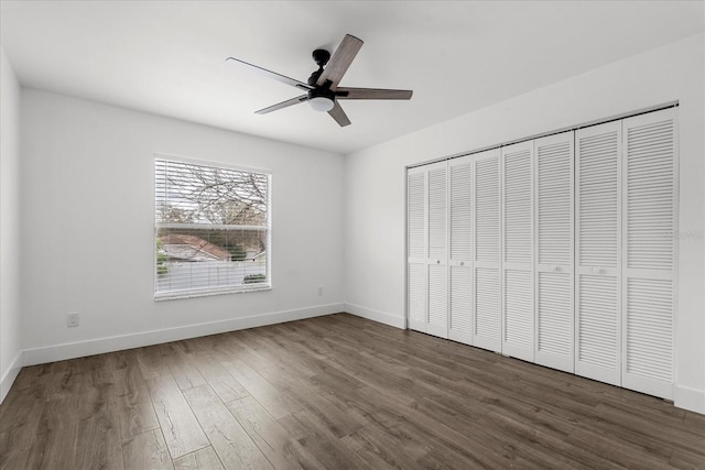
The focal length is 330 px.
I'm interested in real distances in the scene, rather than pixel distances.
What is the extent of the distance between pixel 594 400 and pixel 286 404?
2.27m

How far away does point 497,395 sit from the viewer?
251 centimetres

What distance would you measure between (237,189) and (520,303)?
3.65m

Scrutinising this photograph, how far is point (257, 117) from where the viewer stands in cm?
379

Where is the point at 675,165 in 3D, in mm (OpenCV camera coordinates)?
(2357, -506, 2406)

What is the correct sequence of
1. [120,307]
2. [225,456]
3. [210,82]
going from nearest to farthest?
[225,456]
[210,82]
[120,307]

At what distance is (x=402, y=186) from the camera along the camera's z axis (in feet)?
14.7

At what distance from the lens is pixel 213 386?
2682mm

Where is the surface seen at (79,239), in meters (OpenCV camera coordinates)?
(-2.75, 0.04, 3.33)

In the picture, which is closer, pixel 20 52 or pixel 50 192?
pixel 20 52

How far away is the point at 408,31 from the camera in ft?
7.41

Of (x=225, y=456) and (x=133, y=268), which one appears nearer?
(x=225, y=456)

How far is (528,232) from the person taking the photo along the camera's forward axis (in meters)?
3.25

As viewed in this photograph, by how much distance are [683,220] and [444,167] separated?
2189 mm

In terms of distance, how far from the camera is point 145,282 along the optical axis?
145 inches

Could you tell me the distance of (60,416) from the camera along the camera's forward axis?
7.31ft

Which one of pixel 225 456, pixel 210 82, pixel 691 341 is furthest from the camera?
pixel 210 82

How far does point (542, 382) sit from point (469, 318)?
1038mm

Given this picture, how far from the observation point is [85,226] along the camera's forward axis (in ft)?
11.0

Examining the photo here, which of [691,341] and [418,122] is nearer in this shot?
[691,341]

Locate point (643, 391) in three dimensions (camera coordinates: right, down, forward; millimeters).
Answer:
(2231, 1198, 2527)

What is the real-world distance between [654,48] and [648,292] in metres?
1.82

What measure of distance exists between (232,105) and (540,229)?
3331mm
